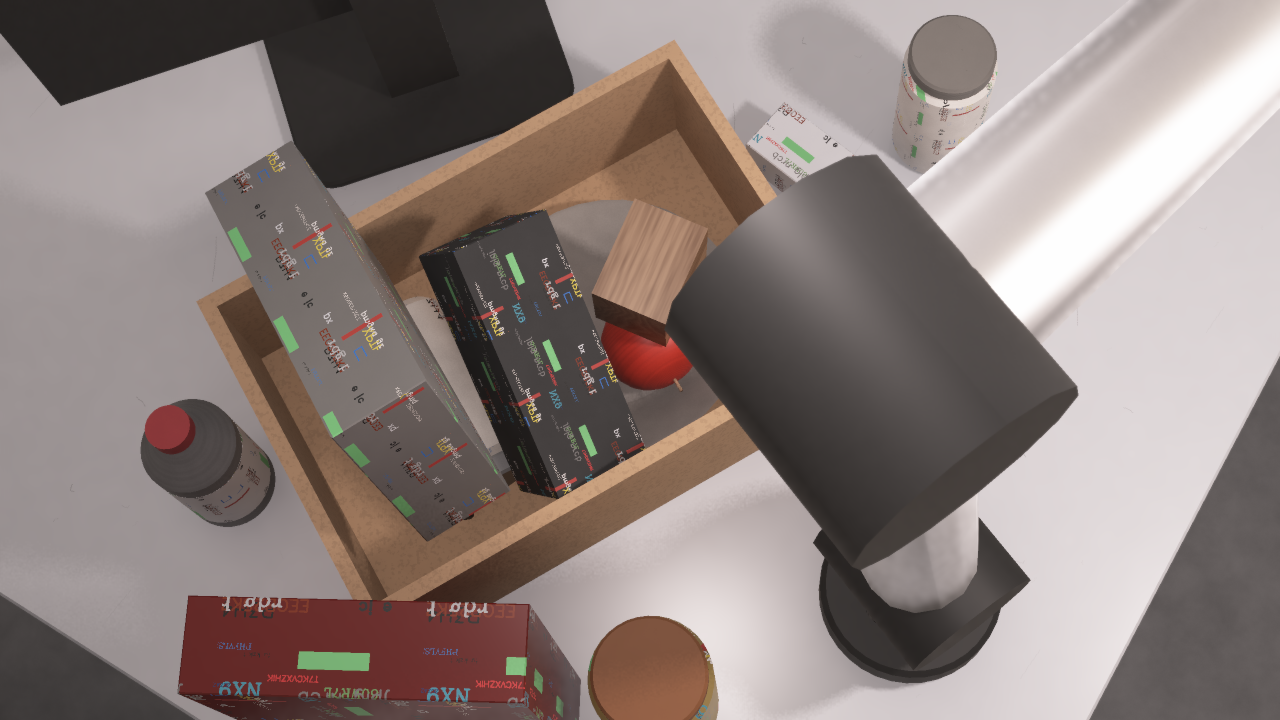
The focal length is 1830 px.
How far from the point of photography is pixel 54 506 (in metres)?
1.35

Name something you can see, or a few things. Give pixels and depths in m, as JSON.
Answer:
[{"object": "jar", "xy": [652, 673], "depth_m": 1.138}]

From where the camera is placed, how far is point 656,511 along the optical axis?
1.32 metres

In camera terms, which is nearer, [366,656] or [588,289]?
[366,656]

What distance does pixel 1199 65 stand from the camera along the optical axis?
2.230ft

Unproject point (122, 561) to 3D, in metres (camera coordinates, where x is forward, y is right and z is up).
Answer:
(1.331, -0.375, -0.146)

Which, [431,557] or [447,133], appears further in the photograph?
[447,133]

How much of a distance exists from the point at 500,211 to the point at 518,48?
5.71 inches

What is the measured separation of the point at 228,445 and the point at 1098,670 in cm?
61.3

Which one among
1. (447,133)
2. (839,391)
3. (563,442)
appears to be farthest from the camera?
(447,133)

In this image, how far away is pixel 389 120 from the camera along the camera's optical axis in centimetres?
141.4

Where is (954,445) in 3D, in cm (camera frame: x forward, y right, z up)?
(55.9, 9.6, -2.6)

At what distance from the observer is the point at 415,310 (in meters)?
1.29

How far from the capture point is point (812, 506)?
0.60 metres

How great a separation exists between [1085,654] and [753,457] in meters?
0.27

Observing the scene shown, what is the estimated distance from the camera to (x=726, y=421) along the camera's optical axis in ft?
3.97

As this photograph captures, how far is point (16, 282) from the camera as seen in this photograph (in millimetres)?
1403

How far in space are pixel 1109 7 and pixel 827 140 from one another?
0.26 m
